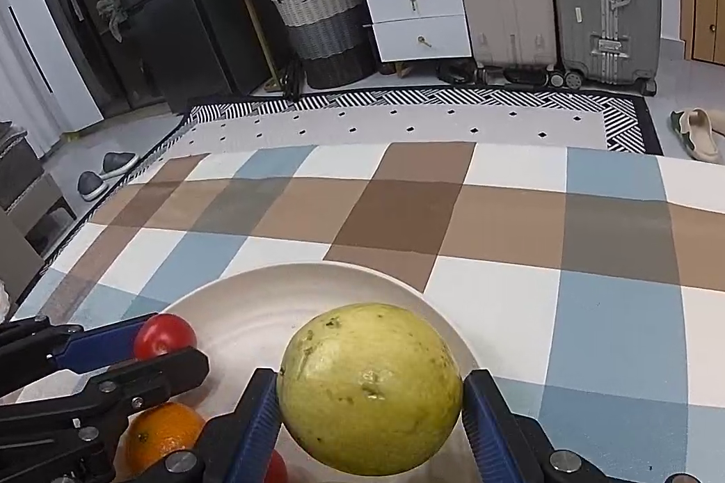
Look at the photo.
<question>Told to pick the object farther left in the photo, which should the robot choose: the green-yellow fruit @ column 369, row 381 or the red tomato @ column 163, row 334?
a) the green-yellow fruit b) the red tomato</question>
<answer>b)</answer>
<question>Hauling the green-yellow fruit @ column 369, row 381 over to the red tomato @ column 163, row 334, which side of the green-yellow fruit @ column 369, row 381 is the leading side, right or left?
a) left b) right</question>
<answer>a)</answer>
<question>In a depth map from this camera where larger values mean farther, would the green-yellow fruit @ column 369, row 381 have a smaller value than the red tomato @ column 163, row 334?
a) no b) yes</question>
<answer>b)</answer>
